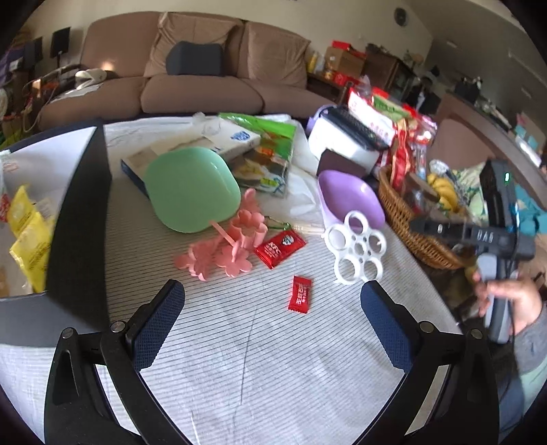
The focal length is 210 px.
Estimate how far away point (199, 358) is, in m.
0.166
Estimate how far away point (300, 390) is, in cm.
16.5
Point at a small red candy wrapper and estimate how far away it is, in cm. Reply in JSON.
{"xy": [300, 294], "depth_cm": 24.6}
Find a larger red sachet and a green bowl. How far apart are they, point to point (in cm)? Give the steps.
Larger red sachet: pixel (279, 249), depth ≈ 28.7 cm
Green bowl: pixel (191, 191), depth ≈ 28.4 cm
Offset across the image ≈ 14.8 cm
Depth offset = 28.7 - 28.4 = 0.3 cm
Distance = √(offset across the image² + depth offset²) = √(14.8² + 0.3²) = 14.8 cm
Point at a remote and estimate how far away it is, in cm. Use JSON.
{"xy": [357, 130], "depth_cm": 44.7}
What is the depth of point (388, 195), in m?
0.384
